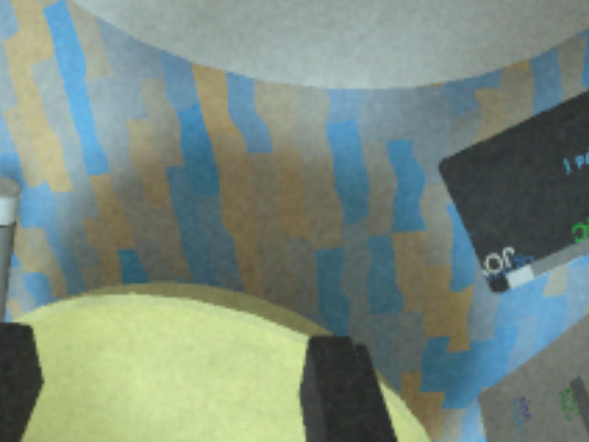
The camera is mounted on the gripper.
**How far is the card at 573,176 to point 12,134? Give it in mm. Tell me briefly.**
approx 190 mm

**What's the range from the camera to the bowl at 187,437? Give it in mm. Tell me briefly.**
Roughly 219 mm from the viewpoint.

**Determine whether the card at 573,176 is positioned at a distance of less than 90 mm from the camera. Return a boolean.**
false

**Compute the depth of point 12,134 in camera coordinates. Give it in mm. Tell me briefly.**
I'd say 165 mm.

